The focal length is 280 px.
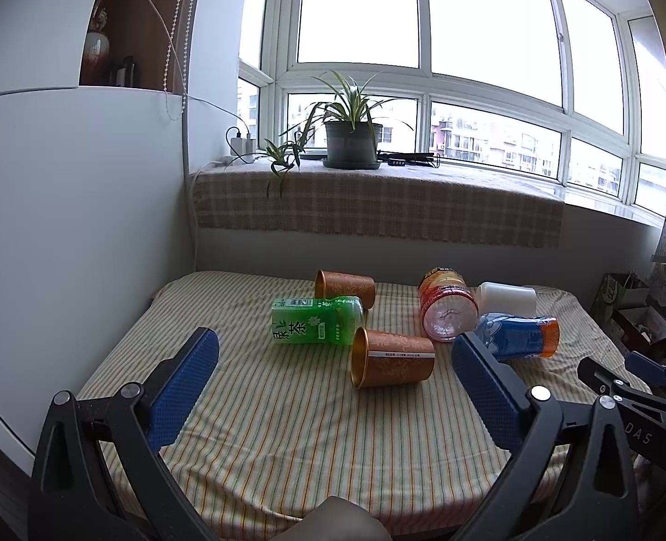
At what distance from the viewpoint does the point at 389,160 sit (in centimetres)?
80.0

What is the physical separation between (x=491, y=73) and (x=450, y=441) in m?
1.555

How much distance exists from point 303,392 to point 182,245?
48.7 centimetres

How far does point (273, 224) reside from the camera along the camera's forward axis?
1.986ft

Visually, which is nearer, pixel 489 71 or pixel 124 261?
pixel 124 261

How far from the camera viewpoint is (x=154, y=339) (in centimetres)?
34.9

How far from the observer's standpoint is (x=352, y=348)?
33.8 cm

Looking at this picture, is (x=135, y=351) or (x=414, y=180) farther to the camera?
(x=414, y=180)

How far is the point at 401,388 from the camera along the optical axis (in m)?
0.305

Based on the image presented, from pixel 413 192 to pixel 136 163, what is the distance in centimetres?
55.9

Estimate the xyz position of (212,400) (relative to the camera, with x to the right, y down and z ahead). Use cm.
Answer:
(-13.4, 14.9, 27.3)

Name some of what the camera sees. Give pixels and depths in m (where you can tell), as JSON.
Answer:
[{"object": "green tea bottle", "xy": [316, 320], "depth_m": 0.348}, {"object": "white wall", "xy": [70, 236]}, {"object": "striped tablecloth", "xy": [286, 428], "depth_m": 0.252}, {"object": "orange-red bottle", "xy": [445, 303], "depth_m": 0.355}]

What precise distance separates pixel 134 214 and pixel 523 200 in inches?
32.52

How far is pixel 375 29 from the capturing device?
3.130 feet

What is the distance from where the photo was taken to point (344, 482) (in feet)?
0.648

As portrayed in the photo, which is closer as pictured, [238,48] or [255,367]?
[255,367]

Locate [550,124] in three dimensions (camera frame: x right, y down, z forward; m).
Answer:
(1.188, -0.765, 1.026)

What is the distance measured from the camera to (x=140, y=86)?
446 millimetres
